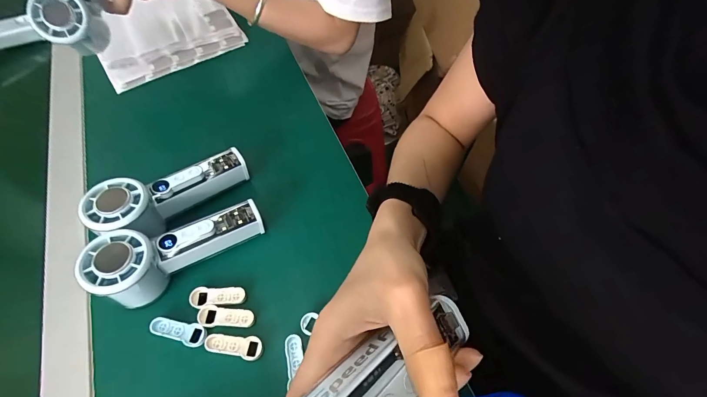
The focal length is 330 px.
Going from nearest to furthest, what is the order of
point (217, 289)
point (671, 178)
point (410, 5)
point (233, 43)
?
point (671, 178) → point (217, 289) → point (233, 43) → point (410, 5)

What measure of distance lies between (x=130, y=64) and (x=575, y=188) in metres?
0.567

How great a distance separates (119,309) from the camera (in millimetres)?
312

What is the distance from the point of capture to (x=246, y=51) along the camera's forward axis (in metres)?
0.533

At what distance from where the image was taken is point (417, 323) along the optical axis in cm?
14.9

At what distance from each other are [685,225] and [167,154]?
0.654 metres

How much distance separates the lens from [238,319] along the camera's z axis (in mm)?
312

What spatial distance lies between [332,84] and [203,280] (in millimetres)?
499

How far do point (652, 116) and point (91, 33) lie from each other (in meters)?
0.530

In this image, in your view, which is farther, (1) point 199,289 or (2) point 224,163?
(2) point 224,163

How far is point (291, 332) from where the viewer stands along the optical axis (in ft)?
1.001

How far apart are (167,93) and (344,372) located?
505 millimetres

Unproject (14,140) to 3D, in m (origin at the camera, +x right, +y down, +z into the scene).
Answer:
(-0.938, -0.162, 0.926)

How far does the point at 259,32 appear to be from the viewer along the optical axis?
52.5 cm

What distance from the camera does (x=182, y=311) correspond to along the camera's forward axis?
0.313 m

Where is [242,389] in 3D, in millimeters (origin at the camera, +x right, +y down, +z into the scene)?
(-95, 164, 287)

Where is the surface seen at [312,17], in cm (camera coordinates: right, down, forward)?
(-5.7, -25.3, 46.6)

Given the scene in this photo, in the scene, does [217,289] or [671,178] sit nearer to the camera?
[671,178]

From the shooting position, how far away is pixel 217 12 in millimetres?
513

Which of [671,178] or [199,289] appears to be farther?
[199,289]

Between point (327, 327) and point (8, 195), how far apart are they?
1282 millimetres

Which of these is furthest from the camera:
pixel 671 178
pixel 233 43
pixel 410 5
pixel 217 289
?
pixel 410 5

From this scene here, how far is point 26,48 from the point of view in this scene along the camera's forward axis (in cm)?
50.8
